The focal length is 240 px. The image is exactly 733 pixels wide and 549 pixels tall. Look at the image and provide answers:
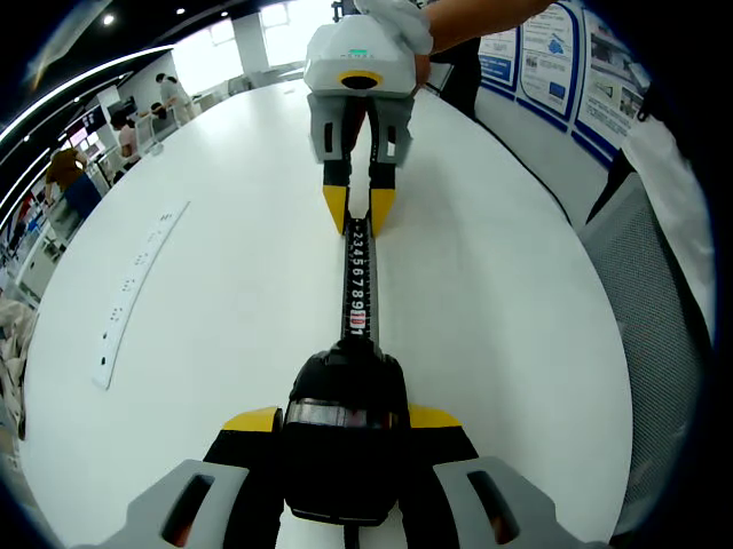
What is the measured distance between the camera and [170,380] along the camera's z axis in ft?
0.503

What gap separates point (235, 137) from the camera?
0.453 m

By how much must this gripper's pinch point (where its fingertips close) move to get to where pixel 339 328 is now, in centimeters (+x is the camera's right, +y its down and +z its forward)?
(-1.3, -3.0, 6.1)

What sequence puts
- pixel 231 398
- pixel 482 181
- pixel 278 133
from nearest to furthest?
pixel 231 398 → pixel 482 181 → pixel 278 133

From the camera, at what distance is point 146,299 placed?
0.202m

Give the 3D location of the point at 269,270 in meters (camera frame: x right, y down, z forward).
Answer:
(-0.074, -0.017, 0.210)

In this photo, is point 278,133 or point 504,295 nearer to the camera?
point 504,295

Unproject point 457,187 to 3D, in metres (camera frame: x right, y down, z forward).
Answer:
(0.136, -0.132, 0.274)

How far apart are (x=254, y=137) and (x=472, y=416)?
588 millimetres

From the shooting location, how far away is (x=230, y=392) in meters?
0.151

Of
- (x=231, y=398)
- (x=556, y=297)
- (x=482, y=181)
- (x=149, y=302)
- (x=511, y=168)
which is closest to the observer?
(x=231, y=398)

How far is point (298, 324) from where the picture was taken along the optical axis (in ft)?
0.590

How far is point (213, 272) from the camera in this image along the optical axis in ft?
0.701

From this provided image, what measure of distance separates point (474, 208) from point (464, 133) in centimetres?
29.9

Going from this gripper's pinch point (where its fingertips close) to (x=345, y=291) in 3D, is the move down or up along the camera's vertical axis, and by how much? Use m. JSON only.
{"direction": "up", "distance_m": 0.057}

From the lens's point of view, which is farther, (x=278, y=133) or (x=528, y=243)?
(x=278, y=133)

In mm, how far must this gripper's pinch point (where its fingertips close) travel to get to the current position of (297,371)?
61

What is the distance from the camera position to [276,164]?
32.9cm

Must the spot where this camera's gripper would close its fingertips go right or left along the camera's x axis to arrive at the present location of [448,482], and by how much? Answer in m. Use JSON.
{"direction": "right", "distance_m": 0.024}

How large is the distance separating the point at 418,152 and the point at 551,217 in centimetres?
22.6

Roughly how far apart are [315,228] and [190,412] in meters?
0.204

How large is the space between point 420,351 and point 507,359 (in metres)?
0.072

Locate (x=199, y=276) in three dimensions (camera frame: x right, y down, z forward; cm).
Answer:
(-15.4, -1.3, 21.2)

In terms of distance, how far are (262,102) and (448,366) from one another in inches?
41.73

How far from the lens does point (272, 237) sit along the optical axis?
0.234 metres

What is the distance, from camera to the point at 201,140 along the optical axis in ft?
1.676

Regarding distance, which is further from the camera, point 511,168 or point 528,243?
point 511,168
